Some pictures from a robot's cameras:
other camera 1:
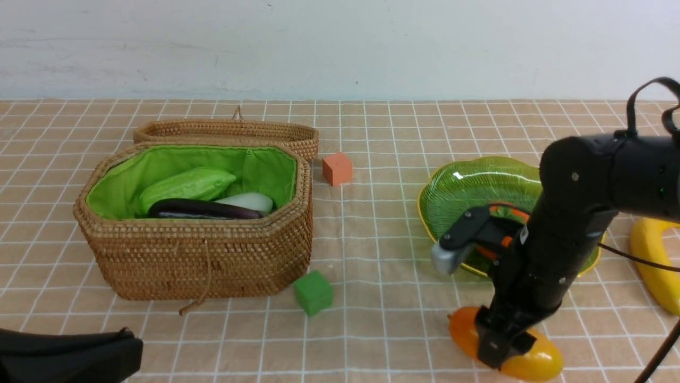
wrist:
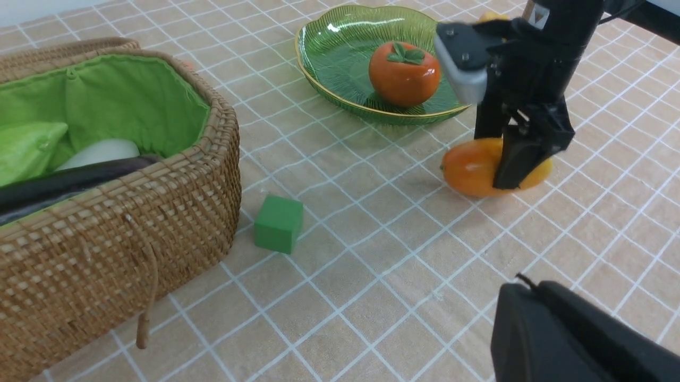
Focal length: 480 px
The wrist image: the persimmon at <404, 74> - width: 8.9 centimetres
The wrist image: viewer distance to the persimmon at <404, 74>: 56.2 centimetres
